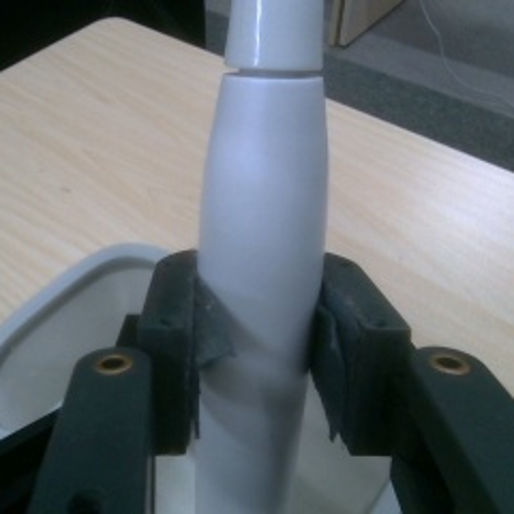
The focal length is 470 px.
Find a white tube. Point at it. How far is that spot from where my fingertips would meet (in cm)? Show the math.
Where the fingertips would meet: at (245, 292), depth ≈ 11.2 cm
White tube: at (264, 176), depth ≈ 8.0 cm
Forward = object depth - fingertip depth = 8.0 - 11.2 = -3.2 cm
Right of the fingertips ≈ 0.1 cm
Down from the fingertips ≈ -2.2 cm
Straight-line distance = √(forward² + right² + down²) = √((-3.2)² + 0.1² + (-2.2)²) = 3.9 cm
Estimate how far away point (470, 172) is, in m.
0.326
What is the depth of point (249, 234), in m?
0.084
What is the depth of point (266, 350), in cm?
9.1
